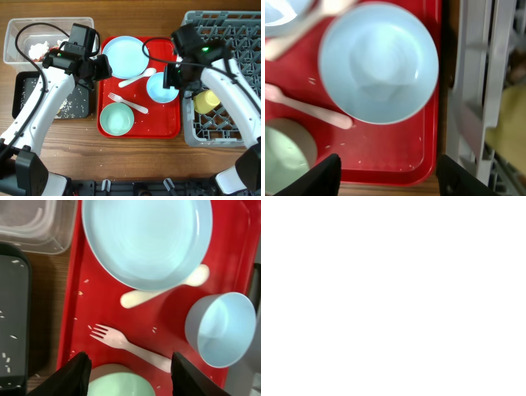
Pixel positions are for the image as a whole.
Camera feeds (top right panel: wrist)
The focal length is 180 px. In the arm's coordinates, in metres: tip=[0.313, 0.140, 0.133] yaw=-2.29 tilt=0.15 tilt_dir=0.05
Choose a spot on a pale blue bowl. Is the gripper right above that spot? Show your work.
Pale blue bowl: at (378, 62)
Going straight down, the gripper lands at: (400, 92)
Error right in the picture ≈ -0.027 m
Error up in the picture ≈ 0.036 m
Picture right, in the arm's axes = (cos(yaw), sin(yaw)) = (cos(-2.29), sin(-2.29)) = (-0.659, -0.752)
Picture up, in the arm's axes = (-sin(yaw), cos(yaw)) = (0.752, -0.659)
Move = error right × picture right + error up × picture up = -0.027 × (-0.659, -0.752) + 0.036 × (0.752, -0.659) = (0.045, -0.003) m
New position = tip + move = (0.313, 0.140) + (0.045, -0.003) = (0.358, 0.137) m
Length of the move = √(0.045² + (-0.003)²) = 0.045 m
Lined up (within 0.02 m)? 0.045 ≥ 0.02, so no
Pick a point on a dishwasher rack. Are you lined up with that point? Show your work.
Dishwasher rack: at (477, 82)
Going straight down, the gripper lands at: (400, 92)
Error right in the picture ≈ 0.070 m
Error up in the picture ≈ 0.028 m
Picture right, in the arm's axes = (cos(yaw), sin(yaw)) = (cos(-2.29), sin(-2.29)) = (-0.659, -0.752)
Picture up, in the arm's axes = (-sin(yaw), cos(yaw)) = (0.752, -0.659)
Move = error right × picture right + error up × picture up = 0.070 × (-0.659, -0.752) + 0.028 × (0.752, -0.659) = (-0.025, -0.071) m
New position = tip + move = (0.313, 0.140) + (-0.025, -0.071) = (0.288, 0.069) m
Length of the move = √((-0.025)² + (-0.071)²) = 0.075 m
Lined up (within 0.02 m)? 0.075 ≥ 0.02, so no
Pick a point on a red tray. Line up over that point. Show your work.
Red tray: at (379, 155)
Going straight down, the gripper lands at: (400, 92)
Error right in the picture ≈ -0.028 m
Error up in the picture ≈ -0.102 m
Picture right, in the arm's axes = (cos(yaw), sin(yaw)) = (cos(-2.29), sin(-2.29)) = (-0.659, -0.752)
Picture up, in the arm's axes = (-sin(yaw), cos(yaw)) = (0.752, -0.659)
Move = error right × picture right + error up × picture up = -0.028 × (-0.659, -0.752) + (-0.102) × (0.752, -0.659) = (-0.058, 0.088) m
New position = tip + move = (0.313, 0.140) + (-0.058, 0.088) = (0.255, 0.228) m
Length of the move = √((-0.058)² + 0.088²) = 0.105 m
Already lined up (within 0.02 m)? 0.105 ≥ 0.02, so no
